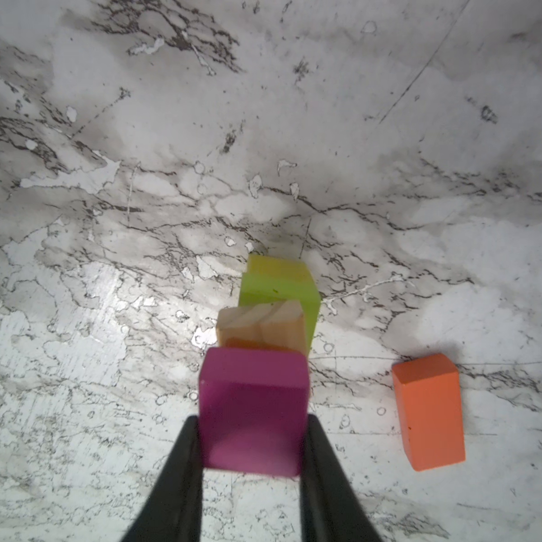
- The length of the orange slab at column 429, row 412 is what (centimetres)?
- About 6 centimetres
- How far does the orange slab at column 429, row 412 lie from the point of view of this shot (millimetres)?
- About 162 millimetres
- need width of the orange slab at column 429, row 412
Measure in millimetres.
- About 33 millimetres
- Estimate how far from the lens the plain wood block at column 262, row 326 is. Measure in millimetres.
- About 96 millimetres
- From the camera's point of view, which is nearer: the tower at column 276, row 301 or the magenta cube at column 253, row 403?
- The magenta cube
